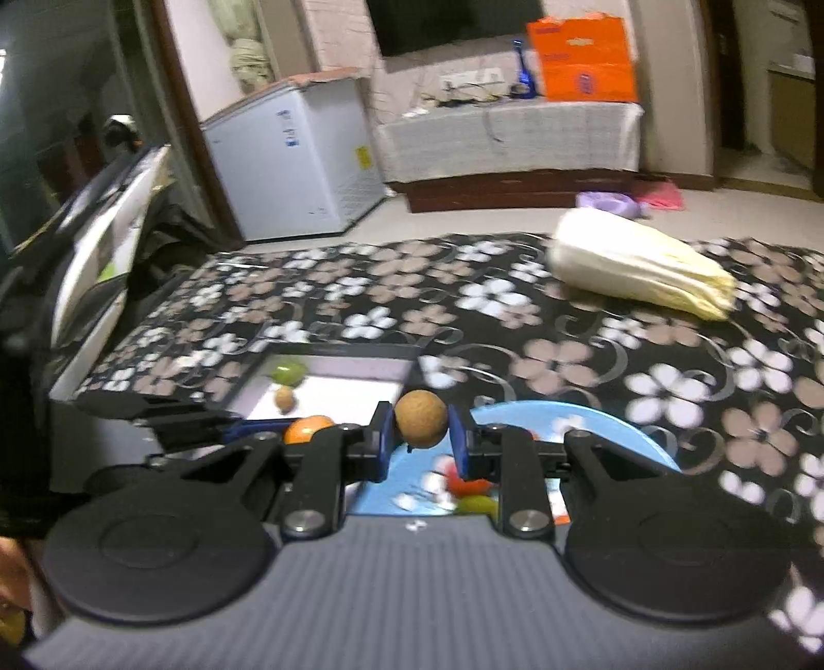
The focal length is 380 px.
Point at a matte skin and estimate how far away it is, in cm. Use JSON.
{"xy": [421, 418], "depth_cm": 13.2}
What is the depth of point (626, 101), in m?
1.218
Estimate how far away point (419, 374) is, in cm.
30.9
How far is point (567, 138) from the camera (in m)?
1.424
